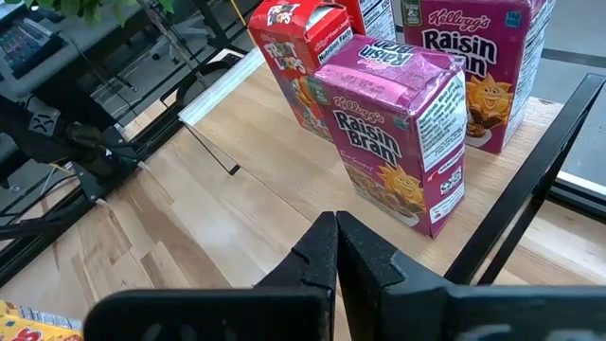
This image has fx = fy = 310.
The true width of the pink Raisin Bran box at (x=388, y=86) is 3 inches.
